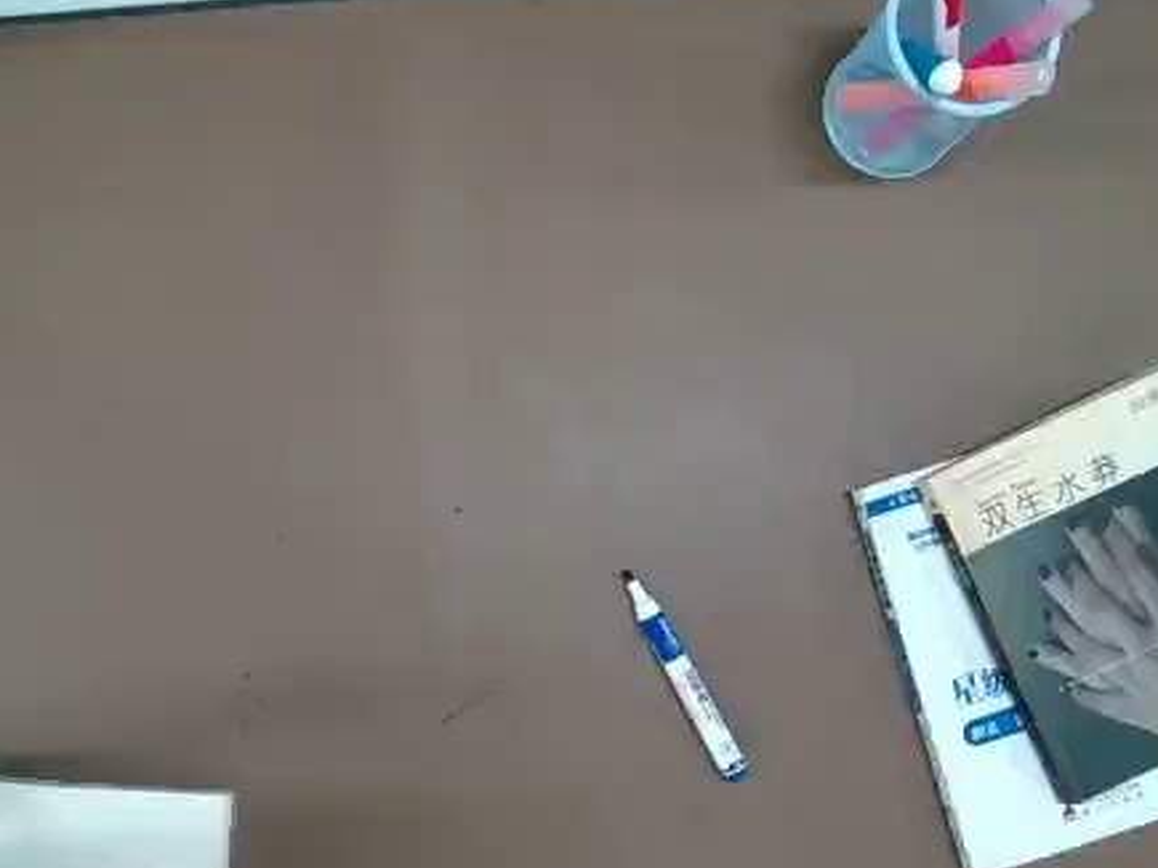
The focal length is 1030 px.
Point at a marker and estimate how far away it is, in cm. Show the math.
Pixel: (661, 637)
Opposite edges: (625, 570), (738, 778)
Size in the image = √((738 - 625)² + (778 - 570)²) = 237 px
Real size ≈ 13.8 cm
Depth = focal length × real size / size in the image = 1030 × 13.8 / 237 = 60.0 cm
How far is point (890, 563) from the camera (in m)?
0.60
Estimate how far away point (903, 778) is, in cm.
61.0
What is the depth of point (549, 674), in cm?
60.5
